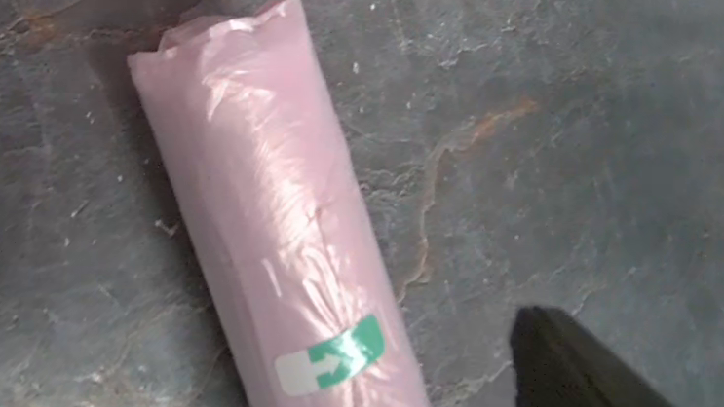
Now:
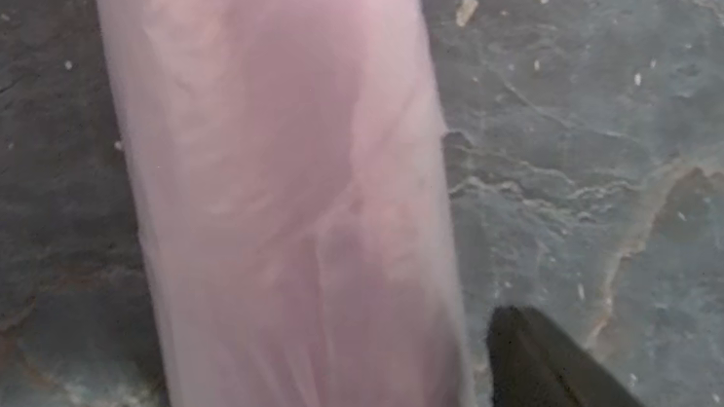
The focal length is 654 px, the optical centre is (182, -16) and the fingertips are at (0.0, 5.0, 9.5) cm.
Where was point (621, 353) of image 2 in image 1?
[437, 269]
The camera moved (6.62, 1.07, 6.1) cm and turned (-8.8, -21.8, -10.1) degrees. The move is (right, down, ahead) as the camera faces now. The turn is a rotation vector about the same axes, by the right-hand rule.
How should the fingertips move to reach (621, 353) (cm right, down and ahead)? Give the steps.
Same point in image 1: (437, 269)
Lens distortion: small, but non-square pixels can throw off triangulation
Depth by eye ≈ 14.4 cm
Right of the camera ≈ 9.7 cm
Down from the camera ≈ 7.7 cm
Offset = (right, down, depth) − fingertips = (9.7, 7.7, 14.4) − (0.0, 5.0, 9.5) = (9.7, 2.7, 4.9) cm
Between the fingers? no
